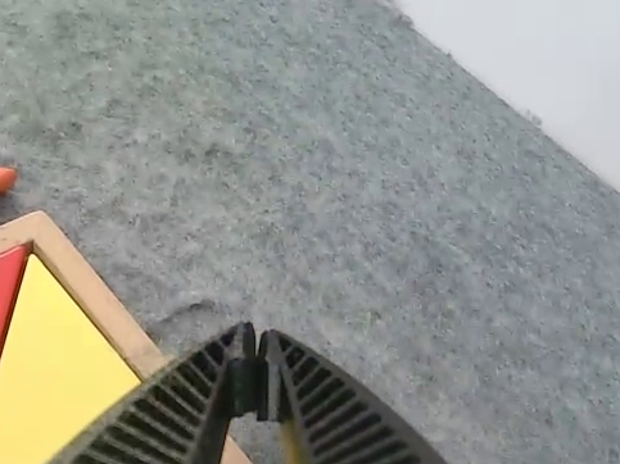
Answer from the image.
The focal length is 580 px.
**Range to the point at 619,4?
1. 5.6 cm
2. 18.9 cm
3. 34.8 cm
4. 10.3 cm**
3. 34.8 cm

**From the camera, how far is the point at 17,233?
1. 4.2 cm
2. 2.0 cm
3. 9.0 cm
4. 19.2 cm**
4. 19.2 cm

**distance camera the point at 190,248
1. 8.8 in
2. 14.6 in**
1. 8.8 in

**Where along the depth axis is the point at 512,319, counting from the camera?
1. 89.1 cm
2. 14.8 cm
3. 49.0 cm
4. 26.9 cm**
4. 26.9 cm

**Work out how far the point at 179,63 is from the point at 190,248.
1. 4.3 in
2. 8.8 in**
1. 4.3 in

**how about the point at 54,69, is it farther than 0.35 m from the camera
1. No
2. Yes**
1. No

